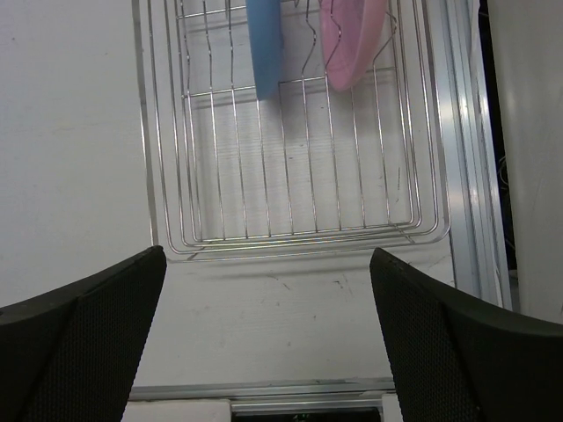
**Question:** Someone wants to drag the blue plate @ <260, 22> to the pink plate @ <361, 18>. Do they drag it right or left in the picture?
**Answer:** right

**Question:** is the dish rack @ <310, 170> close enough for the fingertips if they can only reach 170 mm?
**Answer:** nope

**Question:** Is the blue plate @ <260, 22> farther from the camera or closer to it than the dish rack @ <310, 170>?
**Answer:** closer

